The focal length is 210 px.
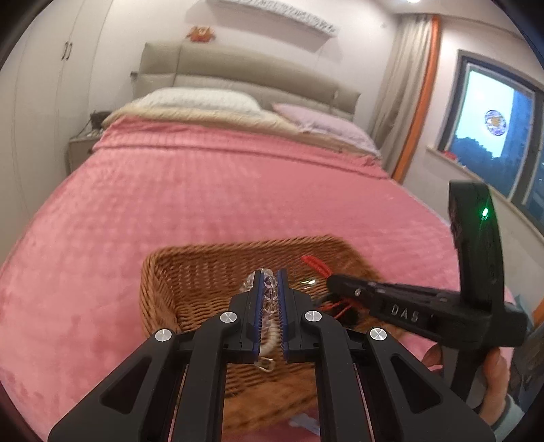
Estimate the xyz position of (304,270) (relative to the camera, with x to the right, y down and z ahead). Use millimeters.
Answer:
(47, 66, 297)

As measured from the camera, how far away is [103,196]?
13.41 inches

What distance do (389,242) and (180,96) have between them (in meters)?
1.070

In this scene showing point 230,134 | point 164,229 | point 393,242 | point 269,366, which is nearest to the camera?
point 269,366

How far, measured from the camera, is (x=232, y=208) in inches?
16.87

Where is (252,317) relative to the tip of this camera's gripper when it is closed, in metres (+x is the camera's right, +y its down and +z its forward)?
(-0.008, 0.004, -0.049)

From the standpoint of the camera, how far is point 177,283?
0.213m

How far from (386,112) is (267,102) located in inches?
51.92

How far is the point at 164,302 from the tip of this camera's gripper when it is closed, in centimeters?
12.6

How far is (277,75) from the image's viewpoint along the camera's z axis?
4.281 feet

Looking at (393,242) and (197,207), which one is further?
(393,242)

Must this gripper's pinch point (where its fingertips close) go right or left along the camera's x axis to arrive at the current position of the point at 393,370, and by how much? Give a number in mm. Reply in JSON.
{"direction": "right", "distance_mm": 40}

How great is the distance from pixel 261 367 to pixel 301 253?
160mm

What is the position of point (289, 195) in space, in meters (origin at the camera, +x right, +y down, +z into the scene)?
(0.046, -0.078, 0.555)

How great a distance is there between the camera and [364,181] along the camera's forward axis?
95.5cm

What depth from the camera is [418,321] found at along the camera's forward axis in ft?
0.273

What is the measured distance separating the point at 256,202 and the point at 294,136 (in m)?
0.725

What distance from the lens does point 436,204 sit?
147.4 cm

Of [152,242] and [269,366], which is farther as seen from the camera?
[152,242]

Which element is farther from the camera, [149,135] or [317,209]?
[149,135]

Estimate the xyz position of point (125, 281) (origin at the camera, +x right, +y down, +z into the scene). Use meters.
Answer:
(-0.190, 0.073, 0.216)

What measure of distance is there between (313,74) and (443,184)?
4.892 feet

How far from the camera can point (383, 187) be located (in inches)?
38.62

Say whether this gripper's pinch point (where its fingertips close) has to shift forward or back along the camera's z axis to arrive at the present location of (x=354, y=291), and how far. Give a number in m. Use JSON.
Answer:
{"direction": "forward", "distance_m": 0.024}

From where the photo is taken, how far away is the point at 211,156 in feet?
2.221

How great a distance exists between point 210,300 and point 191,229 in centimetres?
15.2

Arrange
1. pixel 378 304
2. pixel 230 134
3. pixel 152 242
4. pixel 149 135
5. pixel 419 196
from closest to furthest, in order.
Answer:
pixel 378 304
pixel 152 242
pixel 149 135
pixel 230 134
pixel 419 196
